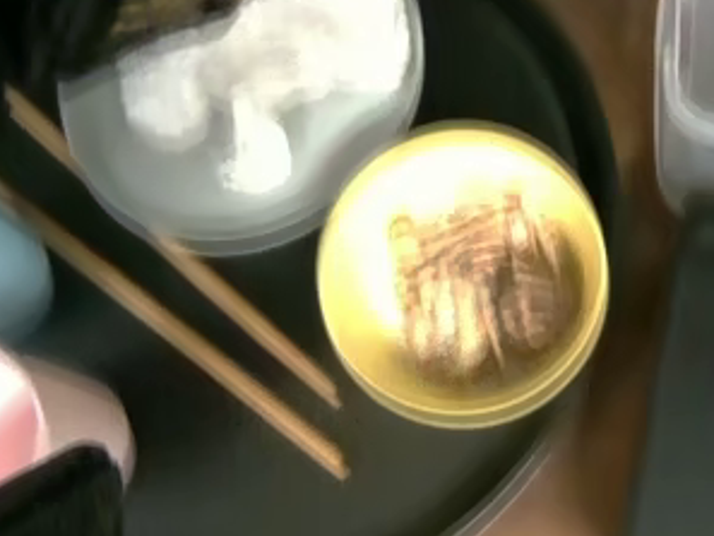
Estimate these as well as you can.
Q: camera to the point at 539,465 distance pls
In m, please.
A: 0.332
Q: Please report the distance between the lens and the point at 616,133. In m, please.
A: 0.365
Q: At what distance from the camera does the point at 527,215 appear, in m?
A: 0.348
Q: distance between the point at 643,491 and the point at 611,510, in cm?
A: 1.6
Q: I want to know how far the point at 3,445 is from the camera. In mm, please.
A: 333
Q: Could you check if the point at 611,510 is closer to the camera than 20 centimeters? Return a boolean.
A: False
